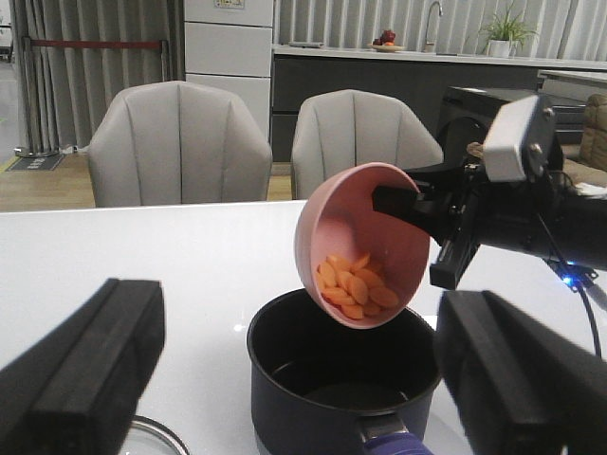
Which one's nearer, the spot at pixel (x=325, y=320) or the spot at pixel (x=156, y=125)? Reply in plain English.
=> Pretty sure it's the spot at pixel (x=325, y=320).
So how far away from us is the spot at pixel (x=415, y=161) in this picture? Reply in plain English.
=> It's 142.4 cm away.
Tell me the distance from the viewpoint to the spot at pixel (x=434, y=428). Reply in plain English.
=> It's roughly 42.9 cm from the lens.
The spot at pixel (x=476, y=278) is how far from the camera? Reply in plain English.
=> About 70.6 cm.
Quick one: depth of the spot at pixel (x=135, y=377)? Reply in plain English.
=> Maybe 9.4 cm.
